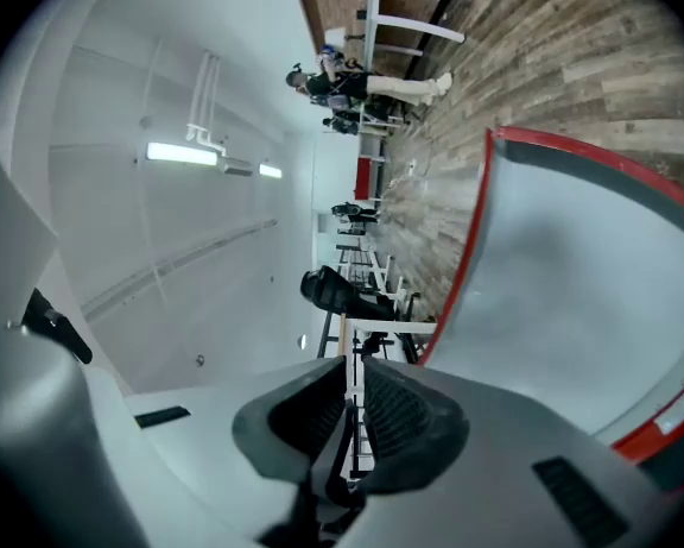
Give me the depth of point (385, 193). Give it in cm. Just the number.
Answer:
396.5
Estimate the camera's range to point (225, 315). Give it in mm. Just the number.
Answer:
3471
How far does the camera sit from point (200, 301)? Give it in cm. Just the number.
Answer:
279.0
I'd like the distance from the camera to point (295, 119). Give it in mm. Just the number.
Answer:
3724
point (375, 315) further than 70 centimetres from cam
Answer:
Yes
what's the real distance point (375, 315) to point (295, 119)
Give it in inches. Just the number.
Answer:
201.2
